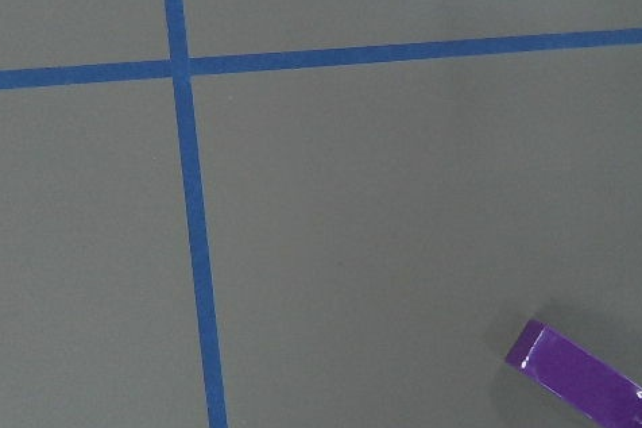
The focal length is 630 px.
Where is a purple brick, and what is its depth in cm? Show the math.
Position in the image: (599, 393)
Edge pixels: (588, 417), (618, 372)
Size in the image = √((618 - 588)² + (417 - 372)²) = 54 px
Actual size ≈ 3.1 cm
Distance = focal length · actual size / size in the image = 630 · 3.1 / 54 = 36.2 cm
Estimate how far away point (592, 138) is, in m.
0.392
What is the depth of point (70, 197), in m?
0.338
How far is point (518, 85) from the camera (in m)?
0.384
